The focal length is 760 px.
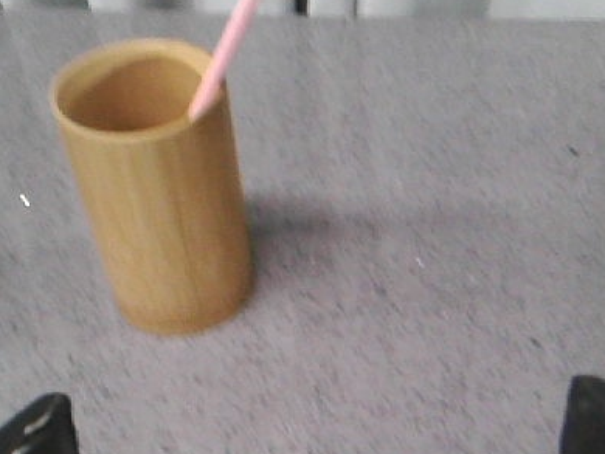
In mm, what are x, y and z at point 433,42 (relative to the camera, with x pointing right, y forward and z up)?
(107, 622, 150)

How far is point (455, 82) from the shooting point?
1.892 feet

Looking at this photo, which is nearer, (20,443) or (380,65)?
(20,443)

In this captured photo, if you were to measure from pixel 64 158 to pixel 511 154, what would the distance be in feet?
0.988

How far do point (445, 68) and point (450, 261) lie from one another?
21.2 cm

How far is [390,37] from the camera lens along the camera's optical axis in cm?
63.0

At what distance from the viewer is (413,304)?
41.3 centimetres

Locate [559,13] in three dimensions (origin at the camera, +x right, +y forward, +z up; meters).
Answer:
(0.222, 0.663, 0.185)

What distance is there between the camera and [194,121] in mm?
324

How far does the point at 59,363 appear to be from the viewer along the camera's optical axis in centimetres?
39.1

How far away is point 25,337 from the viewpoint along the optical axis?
406 millimetres

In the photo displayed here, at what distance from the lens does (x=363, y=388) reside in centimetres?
37.3

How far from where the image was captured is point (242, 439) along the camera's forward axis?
354mm

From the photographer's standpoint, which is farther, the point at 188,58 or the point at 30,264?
the point at 30,264

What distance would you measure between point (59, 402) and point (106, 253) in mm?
274

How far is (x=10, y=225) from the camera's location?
0.473m

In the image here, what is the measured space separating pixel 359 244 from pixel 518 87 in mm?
208

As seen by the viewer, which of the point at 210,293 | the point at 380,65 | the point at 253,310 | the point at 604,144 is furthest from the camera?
the point at 380,65

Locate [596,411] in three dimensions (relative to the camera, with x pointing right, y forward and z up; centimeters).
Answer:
(3.9, 10.0, -2.4)

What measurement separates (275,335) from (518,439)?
0.131 meters

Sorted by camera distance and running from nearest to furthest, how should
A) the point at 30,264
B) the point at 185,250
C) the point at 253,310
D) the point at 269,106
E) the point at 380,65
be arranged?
the point at 185,250 → the point at 253,310 → the point at 30,264 → the point at 269,106 → the point at 380,65

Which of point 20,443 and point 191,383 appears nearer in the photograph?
point 20,443

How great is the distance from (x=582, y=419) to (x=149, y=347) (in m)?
0.316
